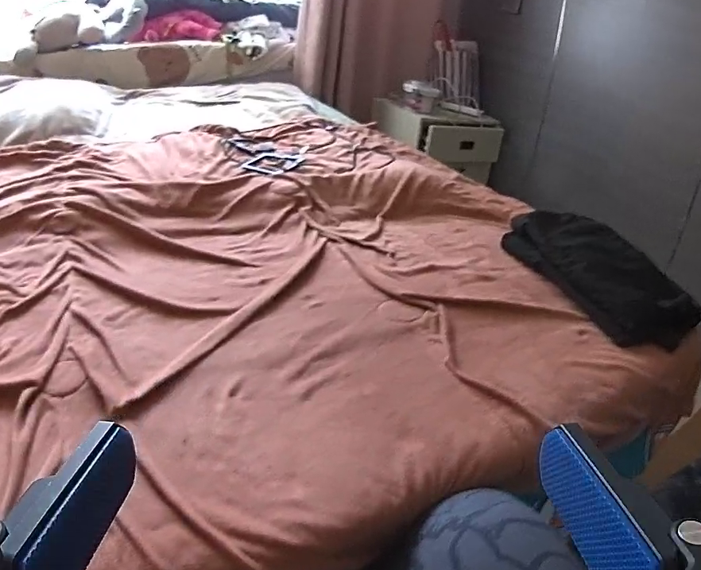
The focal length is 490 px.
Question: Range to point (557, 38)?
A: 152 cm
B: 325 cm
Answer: A

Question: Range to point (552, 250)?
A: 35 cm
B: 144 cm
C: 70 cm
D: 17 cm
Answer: C

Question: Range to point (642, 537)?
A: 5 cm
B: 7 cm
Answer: B

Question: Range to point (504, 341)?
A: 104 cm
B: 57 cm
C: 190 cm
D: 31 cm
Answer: B

